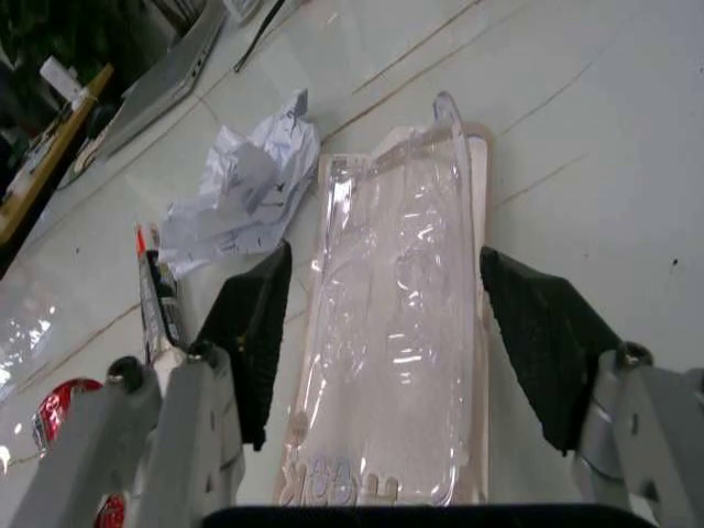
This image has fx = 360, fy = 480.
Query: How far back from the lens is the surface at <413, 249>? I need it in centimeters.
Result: 18.4
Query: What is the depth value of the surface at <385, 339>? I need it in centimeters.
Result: 17.6
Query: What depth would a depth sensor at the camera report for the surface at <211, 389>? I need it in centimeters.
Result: 7.9
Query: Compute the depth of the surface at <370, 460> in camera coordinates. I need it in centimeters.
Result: 15.8
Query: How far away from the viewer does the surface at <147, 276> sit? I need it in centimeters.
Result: 30.8
